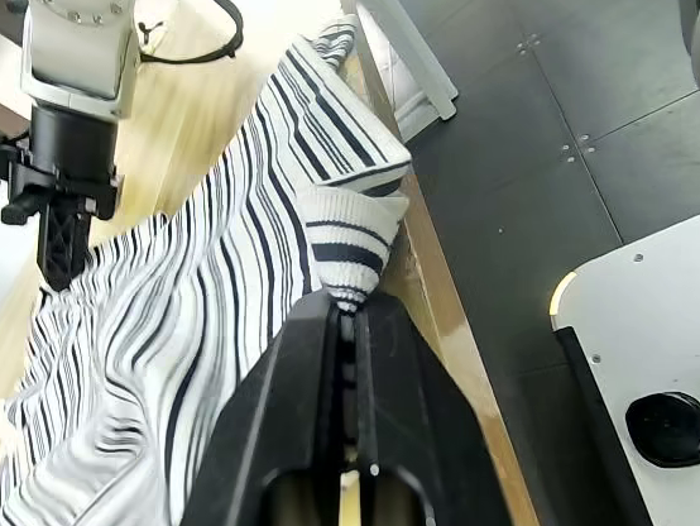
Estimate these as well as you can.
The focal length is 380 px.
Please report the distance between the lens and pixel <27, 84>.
24.2 cm
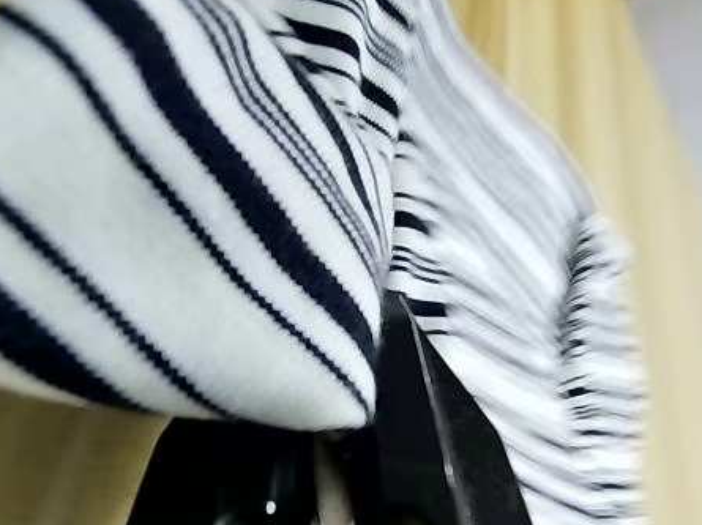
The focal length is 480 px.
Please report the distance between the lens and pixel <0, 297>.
5.1 cm
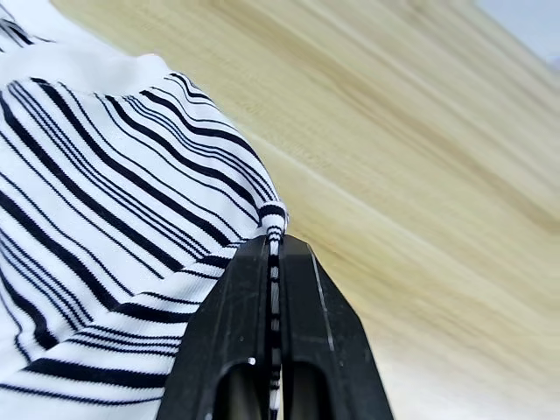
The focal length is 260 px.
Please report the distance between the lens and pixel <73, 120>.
11.1 cm
